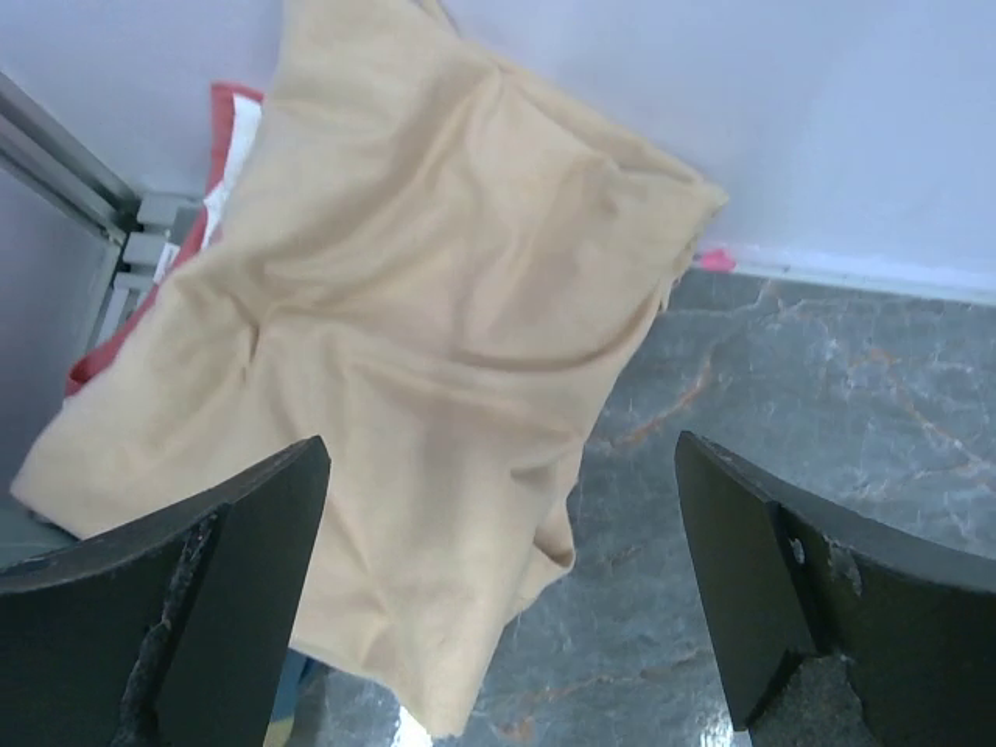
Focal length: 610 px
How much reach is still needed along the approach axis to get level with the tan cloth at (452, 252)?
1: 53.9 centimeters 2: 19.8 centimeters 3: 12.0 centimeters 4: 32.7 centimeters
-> 3
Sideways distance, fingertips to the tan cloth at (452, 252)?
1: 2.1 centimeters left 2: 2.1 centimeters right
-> 1
